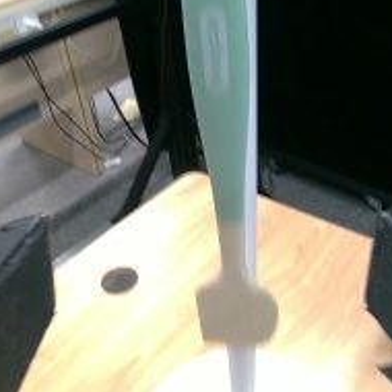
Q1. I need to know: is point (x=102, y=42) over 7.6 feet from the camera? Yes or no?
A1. no

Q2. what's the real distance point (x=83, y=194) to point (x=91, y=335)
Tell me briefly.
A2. Around 4.5 feet, point to point.

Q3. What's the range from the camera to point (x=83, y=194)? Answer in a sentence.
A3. Point (x=83, y=194) sits about 6.0 feet away.

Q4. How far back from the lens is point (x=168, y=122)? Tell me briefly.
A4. Roughly 5.4 feet.

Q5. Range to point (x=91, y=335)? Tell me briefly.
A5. Approximately 1.7 feet.

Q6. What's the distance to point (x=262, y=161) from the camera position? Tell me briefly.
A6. Roughly 6.2 feet.

